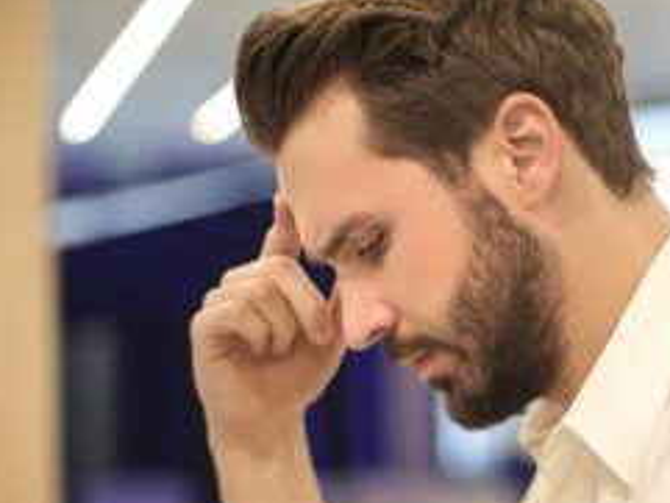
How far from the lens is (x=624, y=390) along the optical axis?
137 centimetres

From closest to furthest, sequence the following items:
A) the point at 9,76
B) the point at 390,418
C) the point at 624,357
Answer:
the point at 624,357 → the point at 9,76 → the point at 390,418

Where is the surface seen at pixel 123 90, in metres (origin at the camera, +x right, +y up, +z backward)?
(-0.81, 0.62, -7.97)

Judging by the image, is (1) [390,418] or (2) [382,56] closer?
(2) [382,56]

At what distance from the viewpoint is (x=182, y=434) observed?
12.2 m

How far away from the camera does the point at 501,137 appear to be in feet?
4.85

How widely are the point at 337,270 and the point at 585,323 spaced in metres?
0.19

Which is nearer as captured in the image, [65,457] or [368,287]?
[368,287]

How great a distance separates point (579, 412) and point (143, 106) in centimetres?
778

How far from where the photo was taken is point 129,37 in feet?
21.1

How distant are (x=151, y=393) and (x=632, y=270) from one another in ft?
35.7

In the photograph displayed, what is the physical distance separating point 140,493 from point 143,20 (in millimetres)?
6012

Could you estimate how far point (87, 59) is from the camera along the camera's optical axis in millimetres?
6616

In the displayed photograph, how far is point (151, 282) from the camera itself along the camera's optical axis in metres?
12.6

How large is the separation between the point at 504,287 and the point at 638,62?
6.70 metres

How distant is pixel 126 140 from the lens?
11.5m

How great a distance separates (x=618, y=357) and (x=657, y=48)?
653cm

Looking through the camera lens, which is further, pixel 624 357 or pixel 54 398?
pixel 54 398

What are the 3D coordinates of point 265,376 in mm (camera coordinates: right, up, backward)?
(-56, -101, -1677)

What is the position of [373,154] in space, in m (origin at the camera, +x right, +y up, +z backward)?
(0.03, 0.07, -1.48)

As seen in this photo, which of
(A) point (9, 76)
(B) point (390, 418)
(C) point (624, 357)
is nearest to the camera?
(C) point (624, 357)

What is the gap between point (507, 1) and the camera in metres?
1.50

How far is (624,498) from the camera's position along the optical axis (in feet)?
4.54
